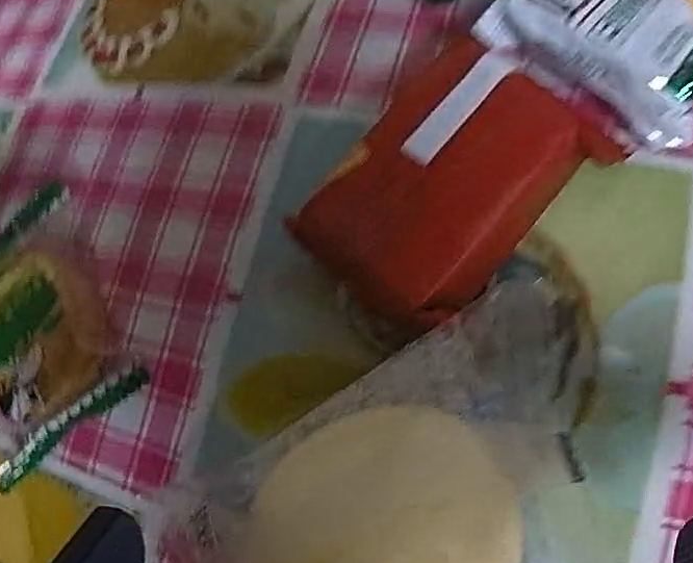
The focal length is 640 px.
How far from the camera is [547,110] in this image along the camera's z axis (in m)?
0.140

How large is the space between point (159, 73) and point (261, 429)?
13.2 cm

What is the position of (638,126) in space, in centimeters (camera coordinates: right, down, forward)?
(7.4, -4.1, 15.0)

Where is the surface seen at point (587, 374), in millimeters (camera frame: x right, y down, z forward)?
(58, 22, 145)

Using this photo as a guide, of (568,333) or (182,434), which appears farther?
(182,434)

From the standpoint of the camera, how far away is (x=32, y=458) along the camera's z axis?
0.562ft

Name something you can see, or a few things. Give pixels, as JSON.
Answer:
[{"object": "clear-wrapped round cake", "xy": [383, 556]}]

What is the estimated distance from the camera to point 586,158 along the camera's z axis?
6.35 inches

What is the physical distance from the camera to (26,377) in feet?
0.547

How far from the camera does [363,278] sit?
144 millimetres

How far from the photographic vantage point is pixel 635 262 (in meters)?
0.149

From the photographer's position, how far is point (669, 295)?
144 mm

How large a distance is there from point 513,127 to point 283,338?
8.0 centimetres

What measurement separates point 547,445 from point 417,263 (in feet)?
0.174

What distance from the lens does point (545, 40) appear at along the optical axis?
0.496 ft

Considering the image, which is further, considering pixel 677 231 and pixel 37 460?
pixel 37 460
